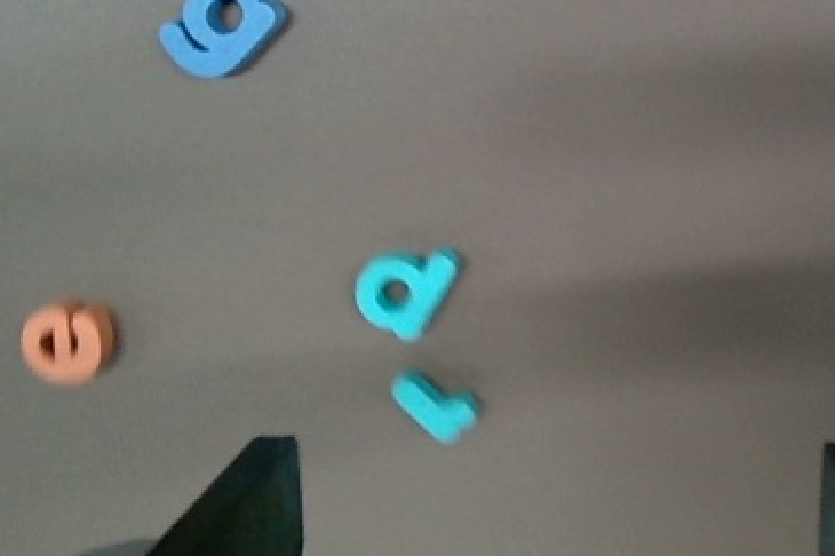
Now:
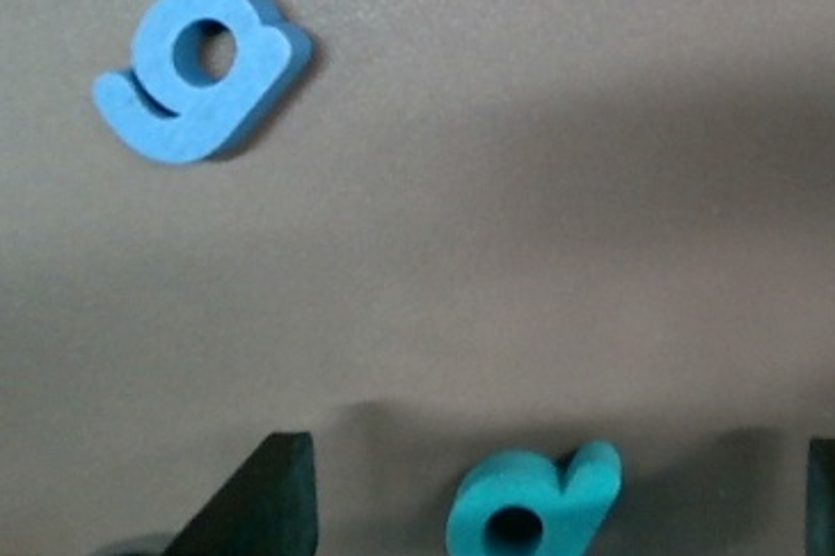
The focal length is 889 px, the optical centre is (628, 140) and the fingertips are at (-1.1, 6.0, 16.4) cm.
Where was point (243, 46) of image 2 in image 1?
[247, 13]
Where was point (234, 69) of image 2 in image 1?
[241, 26]
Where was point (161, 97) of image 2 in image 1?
[198, 38]
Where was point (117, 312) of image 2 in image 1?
[167, 162]
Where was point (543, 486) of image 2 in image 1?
[412, 268]
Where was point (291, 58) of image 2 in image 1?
[275, 21]
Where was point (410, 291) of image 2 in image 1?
[340, 156]
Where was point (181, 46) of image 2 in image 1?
[211, 10]
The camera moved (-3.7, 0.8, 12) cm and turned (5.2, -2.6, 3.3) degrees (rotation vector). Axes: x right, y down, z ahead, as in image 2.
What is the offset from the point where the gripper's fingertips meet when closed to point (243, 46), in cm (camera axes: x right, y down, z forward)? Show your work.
Same point in image 1: (247, 13)
Lens distortion: small
Corrected for the turn = (247, 13) rotated by (-5.2, 2.6, -3.3) degrees = (292, 116)
Shift in y = 116 - 46 = 70 px
Pixels from centre = 116 - 140 = -24 px
Depth = (focal length · move down - pixels from centre · move ahead) / shift = (889 · 0.8 - (-24) · 12) / 70 = (711.2 - (-288)) / 70 = 999.2 / 70 = 14.3 cm
Right of the camera = (x - centre x) · depth / focal length = (243 - 628) · 14.3 / 889 = -6.2 cm
Down from the camera = (y - centre y) · depth / focal length = (46 - 140) · 14.3 / 889 = -1.5 cm
From the fingertips = (right, down, depth) - fingertips = (-6.2, -1.5, 14.3) - (-1.1, 6.0, 16.4) = (-5.1, -7.5, -2.1) cm
Between the fingers? no
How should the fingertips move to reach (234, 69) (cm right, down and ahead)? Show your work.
Same point in image 1: (241, 26)
Lens distortion: small
Corrected for the turn = (241, 26) rotated by (-5.2, 2.6, -3.3) degrees = (287, 129)
Shift in y = 129 - 69 = 60 px
Pixels from centre = 129 - 140 = -11 px
Depth = (focal length · move down - pixels from centre · move ahead) / shift = (889 · 0.8 - (-11) · 12) / 60 = (711.2 - (-132)) / 60 = 843.2 / 60 = 14.1 cm
Right of the camera = (x - centre x) · depth / focal length = (234 - 628) · 14.1 / 889 = -6.2 cm
Down from the camera = (y - centre y) · depth / focal length = (69 - 140) · 14.1 / 889 = -1.1 cm
From the fingertips = (right, down, depth) - fingertips = (-6.2, -1.1, 14.1) - (-1.1, 6.0, 16.4) = (-5.1, -7.1, -2.3) cm
Between the fingers? no
